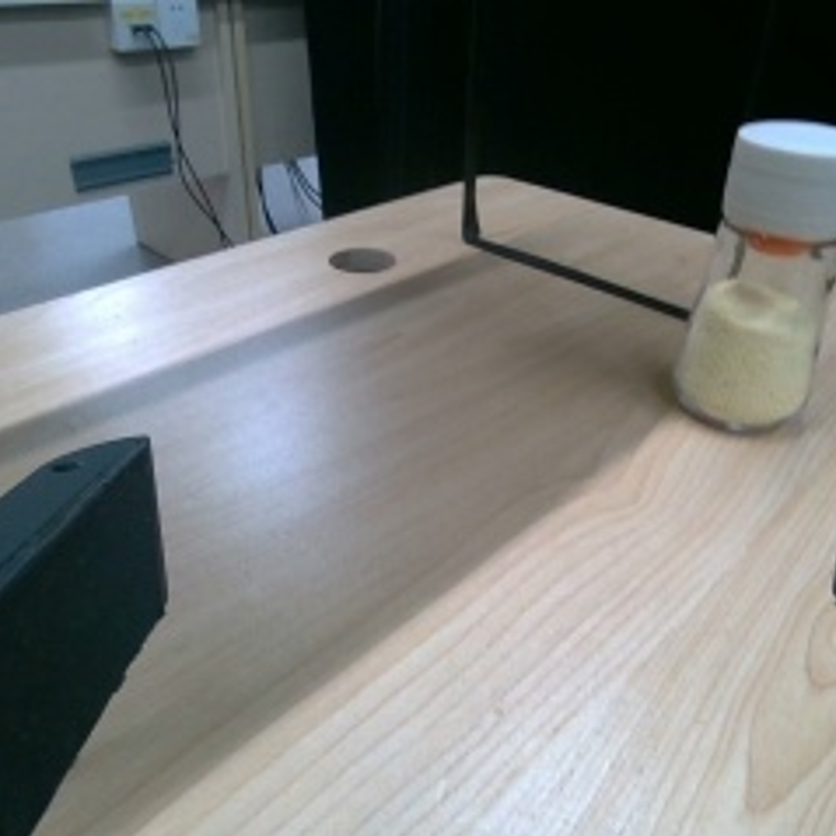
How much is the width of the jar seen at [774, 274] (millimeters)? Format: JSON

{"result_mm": 51}

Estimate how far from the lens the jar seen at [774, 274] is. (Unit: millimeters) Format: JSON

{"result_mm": 320}

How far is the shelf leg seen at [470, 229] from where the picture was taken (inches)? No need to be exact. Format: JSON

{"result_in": 23}

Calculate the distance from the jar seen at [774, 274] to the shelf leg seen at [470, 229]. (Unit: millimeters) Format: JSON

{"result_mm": 299}

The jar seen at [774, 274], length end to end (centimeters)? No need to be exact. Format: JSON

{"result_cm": 14}

